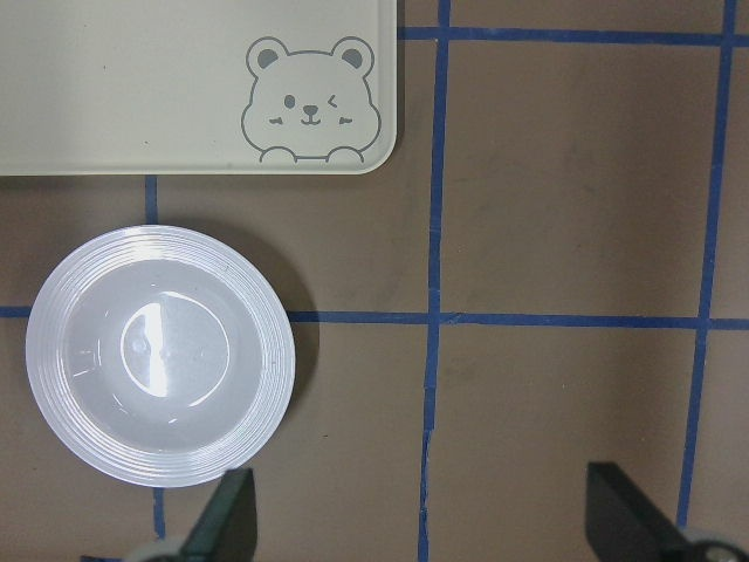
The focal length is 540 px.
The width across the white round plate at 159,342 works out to 0.222 m.
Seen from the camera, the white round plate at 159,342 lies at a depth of 0.473 m.
